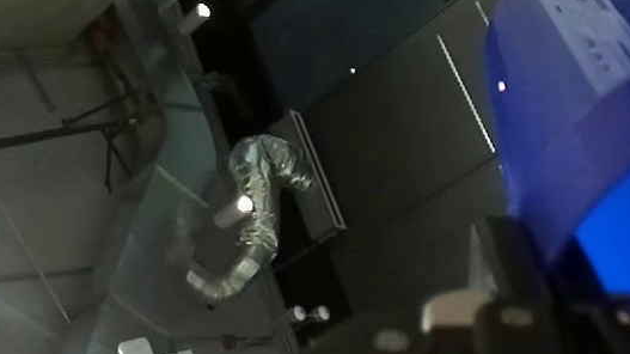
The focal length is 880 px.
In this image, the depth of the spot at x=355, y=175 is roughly 237in.
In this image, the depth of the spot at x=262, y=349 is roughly 213in.
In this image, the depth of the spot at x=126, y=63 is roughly 225in.
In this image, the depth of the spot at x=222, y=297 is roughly 205in.
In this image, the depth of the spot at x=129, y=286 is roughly 192in.
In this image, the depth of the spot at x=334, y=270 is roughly 241in.
